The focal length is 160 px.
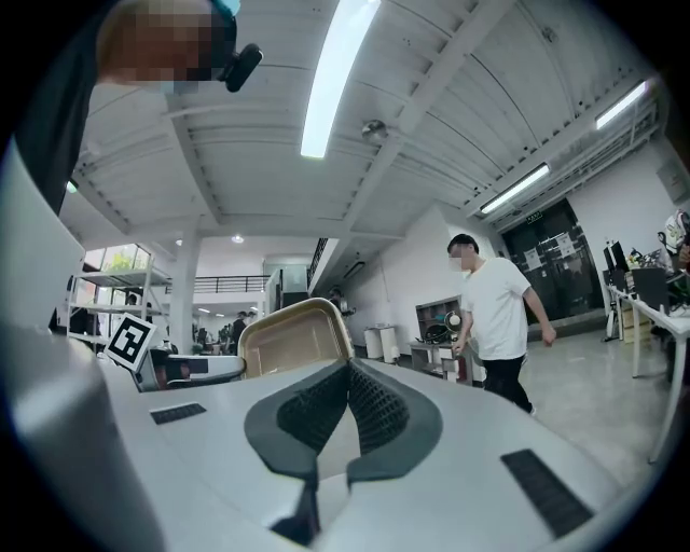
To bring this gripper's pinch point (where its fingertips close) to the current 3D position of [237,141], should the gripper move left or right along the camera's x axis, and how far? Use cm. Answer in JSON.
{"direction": "left", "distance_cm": 118.9}

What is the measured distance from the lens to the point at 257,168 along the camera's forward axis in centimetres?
167.7

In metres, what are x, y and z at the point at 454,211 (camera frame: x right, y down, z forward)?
(2.074, -1.242, 2.712)

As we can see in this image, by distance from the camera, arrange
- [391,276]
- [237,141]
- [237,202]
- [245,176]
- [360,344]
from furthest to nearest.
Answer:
[360,344], [391,276], [237,202], [245,176], [237,141]

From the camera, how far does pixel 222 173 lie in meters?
1.58

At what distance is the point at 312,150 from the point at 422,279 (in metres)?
2.74

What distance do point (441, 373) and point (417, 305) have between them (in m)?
1.28

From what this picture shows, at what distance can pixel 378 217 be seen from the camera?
3.02 meters

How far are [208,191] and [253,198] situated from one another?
0.68 metres

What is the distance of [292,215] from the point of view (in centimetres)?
265.2

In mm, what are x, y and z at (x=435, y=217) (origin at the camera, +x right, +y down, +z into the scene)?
(1579, -1058, 2641)

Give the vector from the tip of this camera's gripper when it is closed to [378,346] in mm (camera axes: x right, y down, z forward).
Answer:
(802, 1724, 3763)

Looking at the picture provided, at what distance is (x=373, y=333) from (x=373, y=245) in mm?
2271

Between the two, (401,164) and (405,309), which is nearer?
(401,164)

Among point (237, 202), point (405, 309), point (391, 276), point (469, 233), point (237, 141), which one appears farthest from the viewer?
point (391, 276)

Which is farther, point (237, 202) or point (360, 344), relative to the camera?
point (360, 344)

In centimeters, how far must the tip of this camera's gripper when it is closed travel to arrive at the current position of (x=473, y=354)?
211.9

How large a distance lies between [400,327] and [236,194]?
4020 millimetres

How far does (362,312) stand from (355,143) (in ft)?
15.66

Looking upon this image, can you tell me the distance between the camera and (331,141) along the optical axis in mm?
1520

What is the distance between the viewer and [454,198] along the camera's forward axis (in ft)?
8.52

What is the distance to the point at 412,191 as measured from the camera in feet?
7.90

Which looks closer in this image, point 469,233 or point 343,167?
point 343,167

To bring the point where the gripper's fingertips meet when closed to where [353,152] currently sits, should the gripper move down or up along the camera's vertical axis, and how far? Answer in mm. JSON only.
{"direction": "up", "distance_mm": 1535}

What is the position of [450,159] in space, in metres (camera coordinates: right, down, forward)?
(1.433, -1.632, 1.763)

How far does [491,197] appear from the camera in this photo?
2.26 m

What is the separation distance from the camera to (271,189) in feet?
6.68
